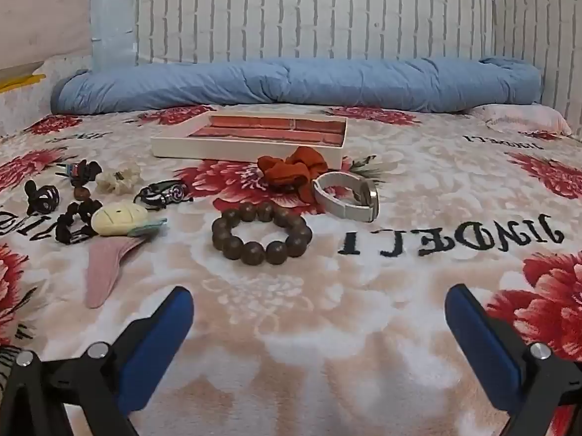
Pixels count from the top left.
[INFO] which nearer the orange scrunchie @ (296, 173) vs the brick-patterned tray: the orange scrunchie
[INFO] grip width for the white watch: 7.3 centimetres
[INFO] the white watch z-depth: 33.7 centimetres
